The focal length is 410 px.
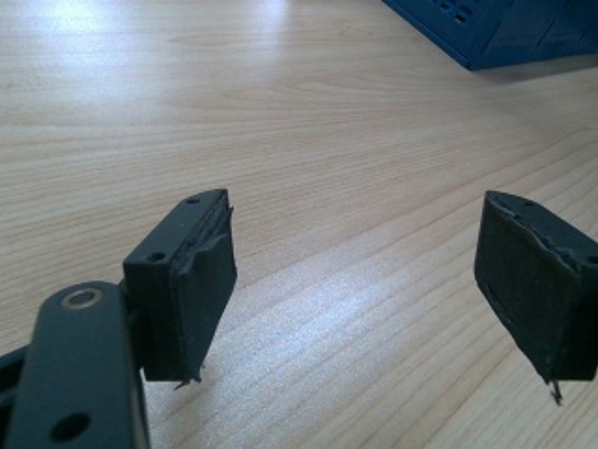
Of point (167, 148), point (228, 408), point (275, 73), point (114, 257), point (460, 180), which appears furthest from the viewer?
point (275, 73)

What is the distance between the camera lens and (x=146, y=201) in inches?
6.41

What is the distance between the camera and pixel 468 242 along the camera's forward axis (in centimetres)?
18.7

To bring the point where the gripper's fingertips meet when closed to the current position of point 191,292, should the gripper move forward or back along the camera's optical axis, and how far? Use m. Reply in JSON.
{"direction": "back", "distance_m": 0.028}

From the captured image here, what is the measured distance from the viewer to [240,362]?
0.131 metres

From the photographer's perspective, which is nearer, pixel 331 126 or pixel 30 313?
pixel 30 313

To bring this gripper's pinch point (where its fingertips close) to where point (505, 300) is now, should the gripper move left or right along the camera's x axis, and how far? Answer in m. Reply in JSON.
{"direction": "right", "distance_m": 0.034}

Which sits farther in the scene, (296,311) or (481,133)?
(481,133)

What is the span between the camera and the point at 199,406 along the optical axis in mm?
120

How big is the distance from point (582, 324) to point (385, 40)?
0.951ft

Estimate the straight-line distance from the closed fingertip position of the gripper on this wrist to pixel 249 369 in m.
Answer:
0.063

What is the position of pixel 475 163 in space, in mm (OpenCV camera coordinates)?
(104, -36, 231)

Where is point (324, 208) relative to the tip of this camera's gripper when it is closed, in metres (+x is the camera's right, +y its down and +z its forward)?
(-0.002, -0.003, 0.074)

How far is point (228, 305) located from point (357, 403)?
0.054 m

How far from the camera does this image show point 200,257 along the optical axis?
3.26 inches

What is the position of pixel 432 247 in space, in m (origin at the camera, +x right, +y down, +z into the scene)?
(0.061, 0.011, 0.180)

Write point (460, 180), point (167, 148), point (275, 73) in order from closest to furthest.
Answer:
1. point (167, 148)
2. point (460, 180)
3. point (275, 73)

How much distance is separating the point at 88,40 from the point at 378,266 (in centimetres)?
19.0

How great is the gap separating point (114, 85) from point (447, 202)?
0.570 ft

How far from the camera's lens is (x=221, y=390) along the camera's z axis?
12.4 cm

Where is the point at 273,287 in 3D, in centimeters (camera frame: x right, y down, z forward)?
(-0.9, 2.3, 15.1)

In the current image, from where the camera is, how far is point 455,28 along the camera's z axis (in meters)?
0.310

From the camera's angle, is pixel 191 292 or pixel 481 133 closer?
pixel 191 292

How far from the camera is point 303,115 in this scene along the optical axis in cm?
22.2

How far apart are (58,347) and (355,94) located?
0.727 ft

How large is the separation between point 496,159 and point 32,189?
23.4cm

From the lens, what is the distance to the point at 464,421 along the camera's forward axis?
132 mm
